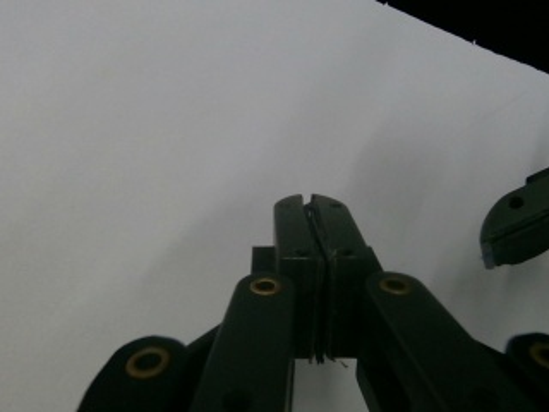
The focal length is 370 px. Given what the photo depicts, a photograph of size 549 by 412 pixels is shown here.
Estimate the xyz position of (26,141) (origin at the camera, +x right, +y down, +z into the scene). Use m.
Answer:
(-0.090, -0.023, 0.133)

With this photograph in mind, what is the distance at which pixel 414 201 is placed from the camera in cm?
14.2

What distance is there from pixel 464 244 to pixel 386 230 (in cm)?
2.9

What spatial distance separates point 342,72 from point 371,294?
124 millimetres

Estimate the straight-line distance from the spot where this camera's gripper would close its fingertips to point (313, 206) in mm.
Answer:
10

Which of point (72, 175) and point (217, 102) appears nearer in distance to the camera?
point (72, 175)

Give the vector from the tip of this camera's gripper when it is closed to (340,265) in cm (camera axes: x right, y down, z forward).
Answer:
(0.6, 0.5, -3.6)

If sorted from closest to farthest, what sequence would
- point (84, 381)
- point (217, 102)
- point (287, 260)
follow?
1. point (287, 260)
2. point (84, 381)
3. point (217, 102)

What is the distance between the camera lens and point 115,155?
13.5 cm

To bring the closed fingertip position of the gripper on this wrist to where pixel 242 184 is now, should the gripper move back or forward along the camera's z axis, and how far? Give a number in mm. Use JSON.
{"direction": "forward", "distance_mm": 22}

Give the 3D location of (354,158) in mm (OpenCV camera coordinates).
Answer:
(31, -19, 147)

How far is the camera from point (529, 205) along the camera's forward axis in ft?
0.283

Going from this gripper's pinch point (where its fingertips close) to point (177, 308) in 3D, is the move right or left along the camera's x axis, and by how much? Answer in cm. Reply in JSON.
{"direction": "left", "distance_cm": 3.7}

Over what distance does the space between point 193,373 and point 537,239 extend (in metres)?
0.086

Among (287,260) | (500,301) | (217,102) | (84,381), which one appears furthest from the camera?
(217,102)

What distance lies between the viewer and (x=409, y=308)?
0.218ft

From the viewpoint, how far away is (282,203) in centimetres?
11.8

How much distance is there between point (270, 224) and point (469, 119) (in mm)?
104

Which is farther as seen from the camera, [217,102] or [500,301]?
[217,102]

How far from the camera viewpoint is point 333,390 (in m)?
0.106

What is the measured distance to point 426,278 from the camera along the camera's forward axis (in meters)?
0.128

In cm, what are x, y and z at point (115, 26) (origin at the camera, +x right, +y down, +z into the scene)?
(-7.1, -8.0, 16.4)

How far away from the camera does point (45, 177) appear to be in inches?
5.03

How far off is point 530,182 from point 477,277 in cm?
5.3

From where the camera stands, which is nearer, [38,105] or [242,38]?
[38,105]

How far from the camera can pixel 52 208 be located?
4.84 inches

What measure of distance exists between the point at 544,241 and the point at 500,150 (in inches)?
3.10
